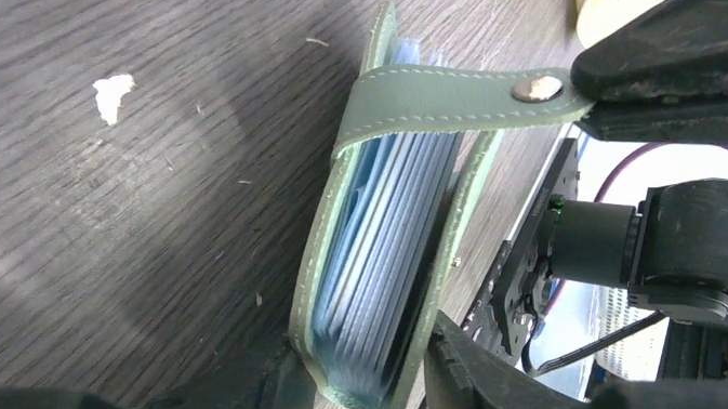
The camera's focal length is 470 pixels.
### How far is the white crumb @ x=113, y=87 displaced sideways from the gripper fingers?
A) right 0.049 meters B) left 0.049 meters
B

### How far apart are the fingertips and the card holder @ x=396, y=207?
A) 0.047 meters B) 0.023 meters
A

